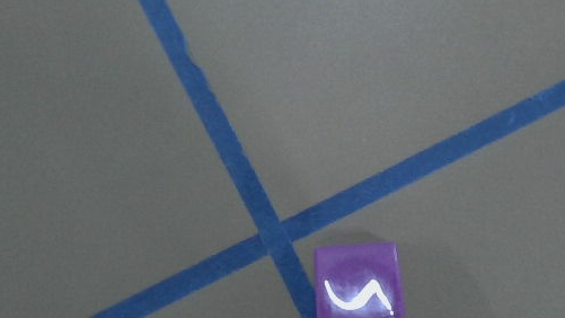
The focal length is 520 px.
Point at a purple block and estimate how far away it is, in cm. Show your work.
Pixel: (360, 298)
Edge pixels: (317, 304), (402, 296)
Size in pixels = √((402 − 317)² + (304 − 296)²) = 85 px
Actual size ≈ 3.0 cm
Distance from the camera = focal length × actual size / size in pixels = 520 × 3.0 / 85 = 18.4 cm
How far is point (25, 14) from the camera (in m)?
0.219
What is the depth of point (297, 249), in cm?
21.5
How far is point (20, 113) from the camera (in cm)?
21.8
